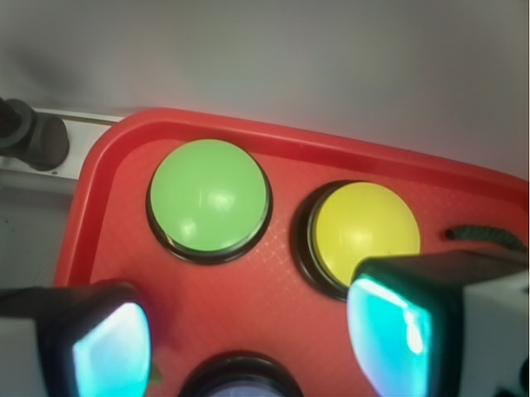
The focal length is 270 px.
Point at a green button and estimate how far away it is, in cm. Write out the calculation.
Position in the image: (209, 197)
Endpoints: (164, 246), (252, 158)
Apparent span = √((252 − 164)² + (246 − 158)²) = 124 px
Actual span ≈ 7.7 cm
Distance from the camera = focal length × actual span / apparent span = 270 × 7.7 / 124 = 16.8 cm
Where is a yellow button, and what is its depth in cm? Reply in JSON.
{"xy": [364, 233], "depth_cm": 16.6}
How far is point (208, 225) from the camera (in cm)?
16.0
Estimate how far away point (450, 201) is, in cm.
21.7
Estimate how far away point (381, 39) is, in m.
0.122
